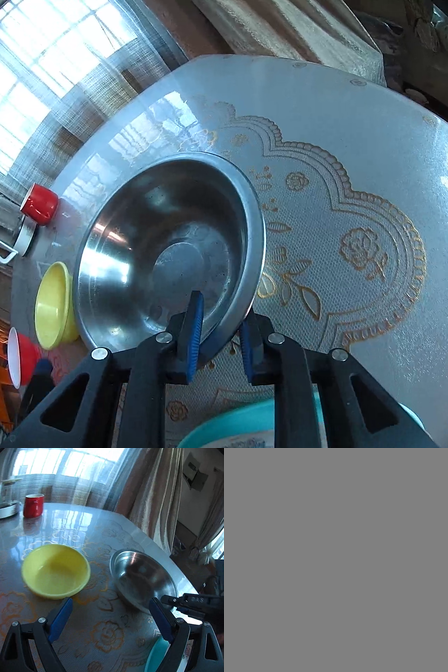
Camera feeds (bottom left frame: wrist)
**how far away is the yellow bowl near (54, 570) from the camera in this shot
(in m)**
The camera is 0.185 m from the yellow bowl near (54, 570).

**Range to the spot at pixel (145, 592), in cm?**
Looks like 23.4 cm.

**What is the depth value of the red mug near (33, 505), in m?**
0.258 m.

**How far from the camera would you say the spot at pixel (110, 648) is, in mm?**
That's 120 mm.

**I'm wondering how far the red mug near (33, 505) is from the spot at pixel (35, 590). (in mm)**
About 331 mm.

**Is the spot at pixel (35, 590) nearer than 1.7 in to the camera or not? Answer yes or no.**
No

